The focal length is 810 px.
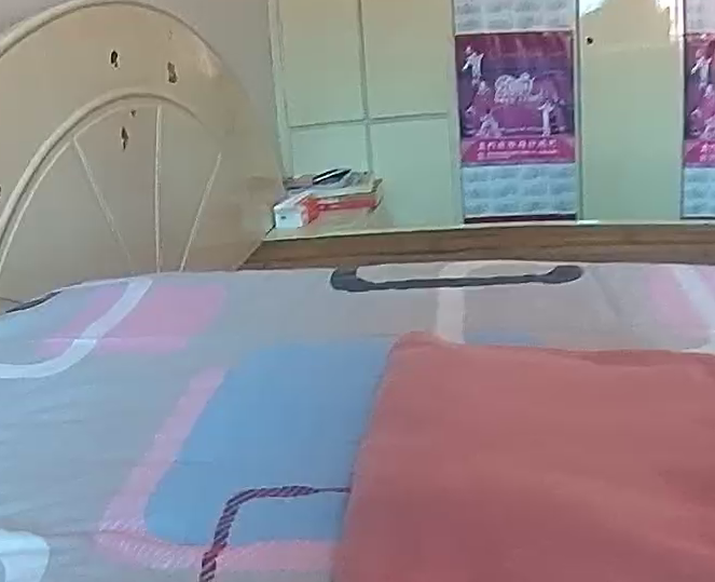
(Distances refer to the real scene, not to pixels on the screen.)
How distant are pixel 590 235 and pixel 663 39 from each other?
80.0 cm

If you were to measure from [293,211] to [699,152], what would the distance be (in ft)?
4.361

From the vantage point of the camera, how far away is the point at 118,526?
46.4 cm

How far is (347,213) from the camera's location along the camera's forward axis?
2.562 meters

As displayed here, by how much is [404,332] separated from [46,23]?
1.001 m

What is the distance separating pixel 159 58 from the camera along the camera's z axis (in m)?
1.703

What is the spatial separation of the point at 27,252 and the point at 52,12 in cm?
43.1

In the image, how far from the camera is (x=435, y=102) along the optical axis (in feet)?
8.494

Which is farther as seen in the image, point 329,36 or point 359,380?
point 329,36

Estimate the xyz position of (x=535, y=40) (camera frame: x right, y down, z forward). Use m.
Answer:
(0.535, -0.819, 2.461)

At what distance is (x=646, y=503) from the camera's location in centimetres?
34.2

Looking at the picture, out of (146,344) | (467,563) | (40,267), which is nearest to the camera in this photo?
(467,563)

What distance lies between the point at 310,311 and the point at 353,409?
19.8cm

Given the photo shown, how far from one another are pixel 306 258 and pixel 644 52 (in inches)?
49.90

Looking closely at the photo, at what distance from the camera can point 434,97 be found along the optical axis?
8.474 ft

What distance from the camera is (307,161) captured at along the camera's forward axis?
2.730m

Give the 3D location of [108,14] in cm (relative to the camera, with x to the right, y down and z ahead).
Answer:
(-51.0, -55.1, 147.8)

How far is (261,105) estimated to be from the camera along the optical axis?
8.266 feet

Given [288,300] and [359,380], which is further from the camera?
[288,300]

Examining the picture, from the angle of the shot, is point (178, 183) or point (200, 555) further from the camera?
point (178, 183)

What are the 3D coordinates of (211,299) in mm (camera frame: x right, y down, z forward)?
(-146, 6, 793)

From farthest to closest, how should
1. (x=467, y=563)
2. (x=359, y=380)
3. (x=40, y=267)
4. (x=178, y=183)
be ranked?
(x=178, y=183) > (x=40, y=267) > (x=359, y=380) > (x=467, y=563)

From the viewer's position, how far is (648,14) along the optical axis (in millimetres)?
2360
